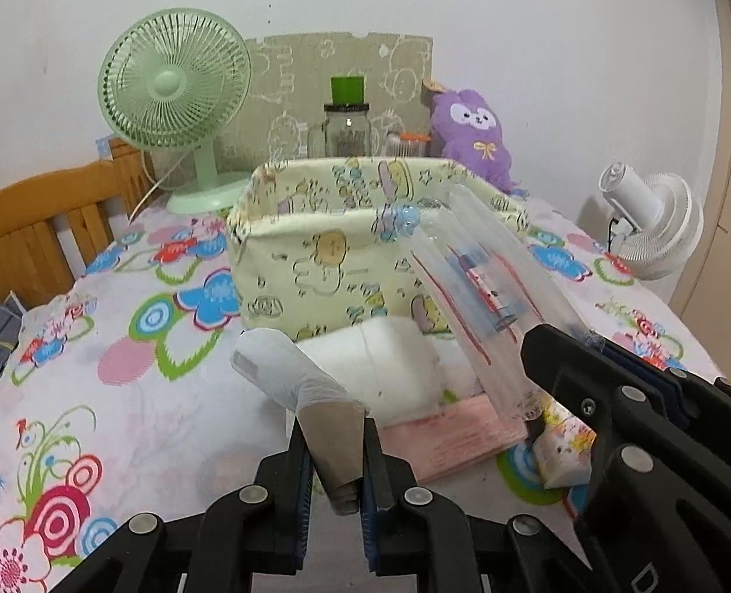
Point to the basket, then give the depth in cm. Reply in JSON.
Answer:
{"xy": [321, 259], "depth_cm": 21.1}

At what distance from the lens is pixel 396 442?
177 millimetres

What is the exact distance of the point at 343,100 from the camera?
1.614 feet

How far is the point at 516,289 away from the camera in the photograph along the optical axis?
0.121 m

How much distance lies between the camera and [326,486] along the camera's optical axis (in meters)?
0.090

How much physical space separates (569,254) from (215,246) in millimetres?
428

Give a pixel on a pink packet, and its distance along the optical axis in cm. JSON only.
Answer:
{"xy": [461, 433], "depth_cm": 18.1}

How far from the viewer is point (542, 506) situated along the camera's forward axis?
5.87 inches

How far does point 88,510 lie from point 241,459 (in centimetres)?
10.2

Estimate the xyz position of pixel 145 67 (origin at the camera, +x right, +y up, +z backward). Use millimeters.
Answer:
(-266, 306, -325)

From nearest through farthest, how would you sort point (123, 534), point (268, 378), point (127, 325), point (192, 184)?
point (123, 534) < point (268, 378) < point (127, 325) < point (192, 184)

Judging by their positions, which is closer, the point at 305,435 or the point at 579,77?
the point at 305,435

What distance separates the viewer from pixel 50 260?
604 millimetres

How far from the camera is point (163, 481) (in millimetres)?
155

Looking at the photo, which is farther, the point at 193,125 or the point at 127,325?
the point at 193,125

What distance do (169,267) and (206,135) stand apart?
0.209 metres

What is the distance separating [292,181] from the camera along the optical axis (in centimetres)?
32.3

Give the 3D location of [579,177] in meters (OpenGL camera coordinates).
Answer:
(0.542, 0.311, -0.750)

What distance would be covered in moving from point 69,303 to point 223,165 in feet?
1.405

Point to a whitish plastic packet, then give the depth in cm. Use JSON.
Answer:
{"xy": [292, 375], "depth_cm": 12.4}
